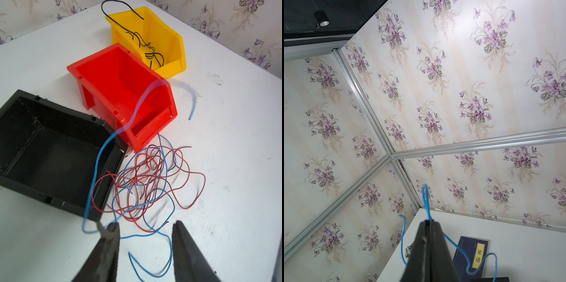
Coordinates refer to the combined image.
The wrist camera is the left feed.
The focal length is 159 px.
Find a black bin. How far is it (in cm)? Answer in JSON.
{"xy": [33, 144], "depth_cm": 27.7}
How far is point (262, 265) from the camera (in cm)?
25.0
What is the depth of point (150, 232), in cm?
24.6
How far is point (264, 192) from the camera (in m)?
0.31
